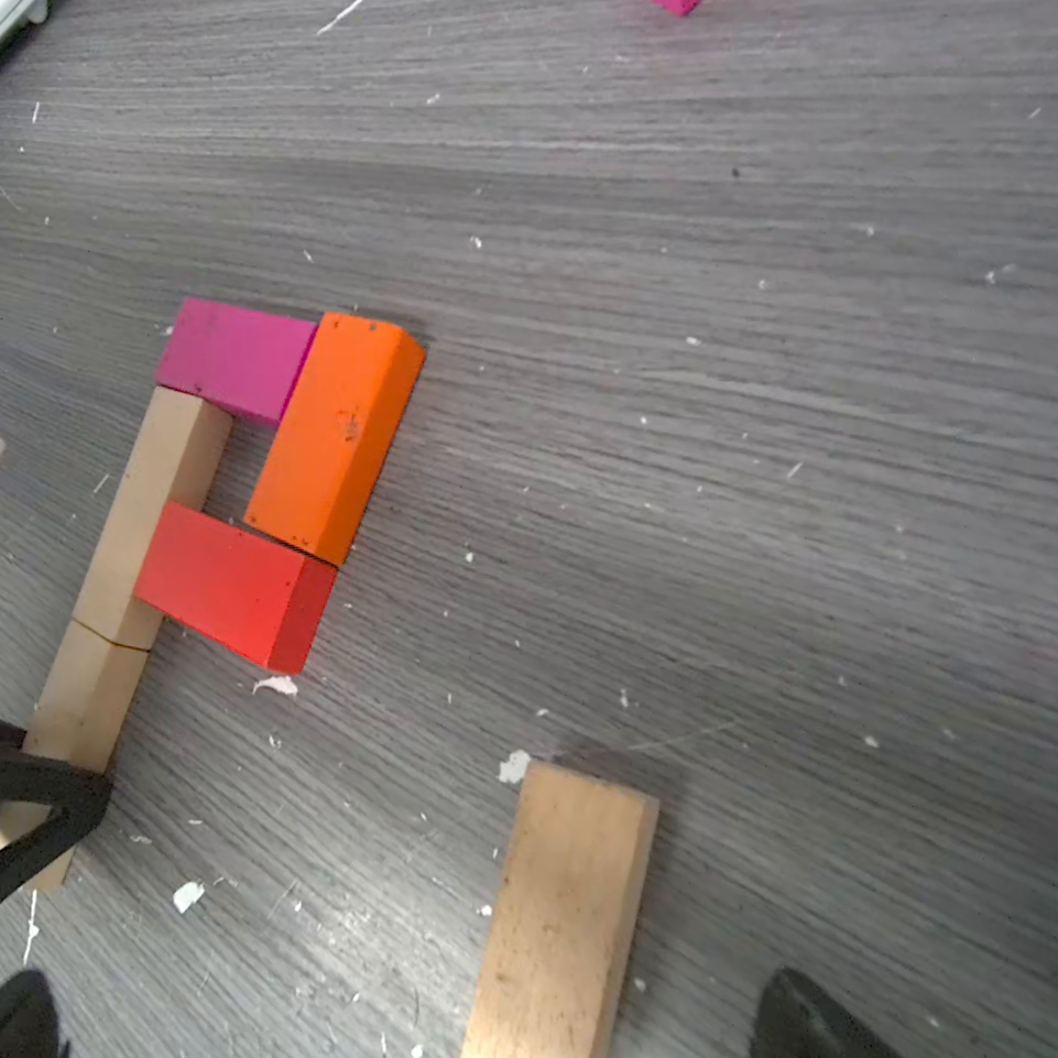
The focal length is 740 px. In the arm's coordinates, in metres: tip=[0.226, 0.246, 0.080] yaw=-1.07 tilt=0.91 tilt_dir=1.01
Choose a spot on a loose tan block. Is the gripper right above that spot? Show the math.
Loose tan block: at (557, 980)
Going straight down, the gripper lands at: (570, 949)
Gap right in the image ≈ -0.004 m
Gap up in the image ≈ -0.005 m
Image right, in the arm's axes = (cos(yaw), sin(yaw)) = (cos(-1.07), sin(-1.07)) = (0.480, -0.877)
Image up, in the arm's axes = (-sin(yaw), cos(yaw)) = (0.877, 0.480)
Move = gap right * image right + gap up * image up = -0.004 * (0.480, -0.877) + (-0.005) * (0.877, 0.480) = (-0.006, 0.001) m
New position = tip + move = (0.226, 0.246) + (-0.006, 0.001) = (0.220, 0.247) m
Distance to move = sqrt((-0.006)^2 + 0.001^2) = 0.006 m
Lined up (within 0.02 m)? 0.006 < 0.02, so yes
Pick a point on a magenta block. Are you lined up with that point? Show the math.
Magenta block: at (241, 356)
Going straight down, the gripper lands at: (570, 949)
Gap right in the image ≈ -0.093 m
Gap up in the image ≈ 0.144 m
Image right, in the arm's axes = (cos(yaw), sin(yaw)) = (cos(-1.07), sin(-1.07)) = (0.480, -0.877)
Image up, in the arm's axes = (-sin(yaw), cos(yaw)) = (0.877, 0.480)
Move = gap right * image right + gap up * image up = -0.093 * (0.480, -0.877) + 0.144 * (0.877, 0.480) = (0.082, 0.151) m
New position = tip + move = (0.226, 0.246) + (0.082, 0.151) = (0.308, 0.397) m
Distance to move = sqrt(0.082^2 + 0.151^2) = 0.172 m
Lined up (within 0.02 m)? 0.172 >= 0.02, so no
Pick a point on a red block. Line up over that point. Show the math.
Red block: at (235, 592)
Going straight down, the gripper lands at: (570, 949)
Gap right in the image ≈ -0.091 m
Gap up in the image ≈ 0.076 m
Image right, in the arm's axes = (cos(yaw), sin(yaw)) = (cos(-1.07), sin(-1.07)) = (0.480, -0.877)
Image up, in the arm's axes = (-sin(yaw), cos(yaw)) = (0.877, 0.480)
Move = gap right * image right + gap up * image up = -0.091 * (0.480, -0.877) + 0.076 * (0.877, 0.480) = (0.023, 0.116) m
New position = tip + move = (0.226, 0.246) + (0.023, 0.116) = (0.249, 0.362) m
Distance to move = sqrt(0.023^2 + 0.116^2) = 0.118 m
Already lined up (within 0.02 m)? 0.118 >= 0.02, so no
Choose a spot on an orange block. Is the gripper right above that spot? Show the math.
Orange block: at (339, 437)
Going straight down, the gripper lands at: (570, 949)
Gap right in the image ≈ -0.057 m
Gap up in the image ≈ 0.111 m
Image right, in the arm's axes = (cos(yaw), sin(yaw)) = (cos(-1.07), sin(-1.07)) = (0.480, -0.877)
Image up, in the arm's axes = (-sin(yaw), cos(yaw)) = (0.877, 0.480)
Move = gap right * image right + gap up * image up = -0.057 * (0.480, -0.877) + 0.111 * (0.877, 0.480) = (0.070, 0.103) m
New position = tip + move = (0.226, 0.246) + (0.070, 0.103) = (0.296, 0.349) m
Distance to move = sqrt(0.070^2 + 0.103^2) = 0.125 m
Lined up (within 0.02 m)? 0.125 >= 0.02, so no
